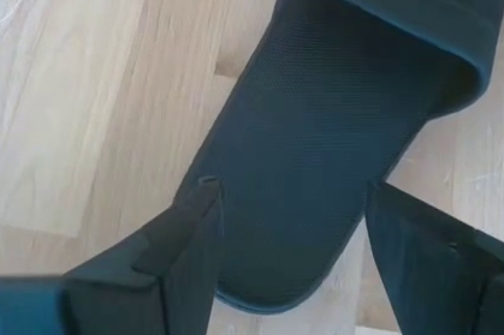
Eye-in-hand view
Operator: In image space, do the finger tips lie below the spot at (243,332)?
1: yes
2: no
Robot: 2: no
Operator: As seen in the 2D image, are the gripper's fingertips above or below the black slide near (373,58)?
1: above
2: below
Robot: 2: below
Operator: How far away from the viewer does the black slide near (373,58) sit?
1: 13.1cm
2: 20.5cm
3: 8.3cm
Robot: 2: 20.5cm
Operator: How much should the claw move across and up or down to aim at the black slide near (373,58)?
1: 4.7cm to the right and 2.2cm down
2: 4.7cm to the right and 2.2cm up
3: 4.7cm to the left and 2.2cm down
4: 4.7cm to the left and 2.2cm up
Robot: 2: 4.7cm to the right and 2.2cm up
